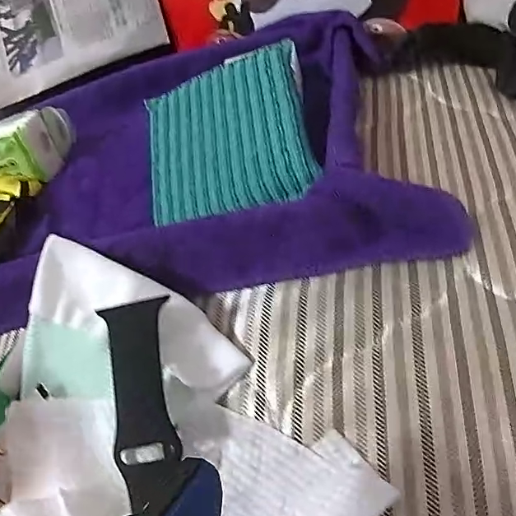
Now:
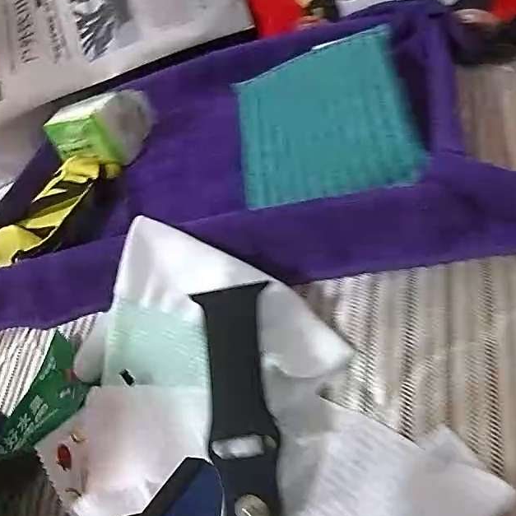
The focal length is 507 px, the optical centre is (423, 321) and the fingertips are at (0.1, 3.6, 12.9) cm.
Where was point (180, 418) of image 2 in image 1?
[91, 429]
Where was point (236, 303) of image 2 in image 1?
[139, 317]
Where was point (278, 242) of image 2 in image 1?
[179, 257]
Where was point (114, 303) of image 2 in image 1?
[30, 320]
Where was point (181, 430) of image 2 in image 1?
[92, 440]
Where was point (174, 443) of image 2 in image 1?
[86, 452]
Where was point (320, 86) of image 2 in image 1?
[227, 100]
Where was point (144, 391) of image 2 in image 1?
[58, 404]
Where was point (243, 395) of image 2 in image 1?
[146, 406]
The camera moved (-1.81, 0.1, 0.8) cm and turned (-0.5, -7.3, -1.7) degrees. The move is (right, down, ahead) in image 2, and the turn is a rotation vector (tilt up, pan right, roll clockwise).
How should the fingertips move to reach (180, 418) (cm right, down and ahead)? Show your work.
Same point in image 1: (91, 429)
Lens distortion: too large to triangulate
Depth by eye ~ 16.2 cm
Right of the camera ~ -8.6 cm
Down from the camera ~ 3.4 cm
Offset = (right, down, depth) - fingertips = (-8.6, 3.4, 16.2) - (0.1, 3.6, 12.9) = (-8.7, -0.2, 3.3) cm
Would closing now pinch that exact spot? no
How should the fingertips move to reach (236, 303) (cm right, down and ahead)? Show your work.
Same point in image 1: (139, 317)
Lens distortion: too large to triangulate
Depth by eye ~ 18.0 cm
Right of the camera ~ -7.0 cm
Down from the camera ~ -0.7 cm
Offset = (right, down, depth) - fingertips = (-7.0, -0.7, 18.0) - (0.1, 3.6, 12.9) = (-7.1, -4.3, 5.1) cm
Would closing now pinch that exact spot? no
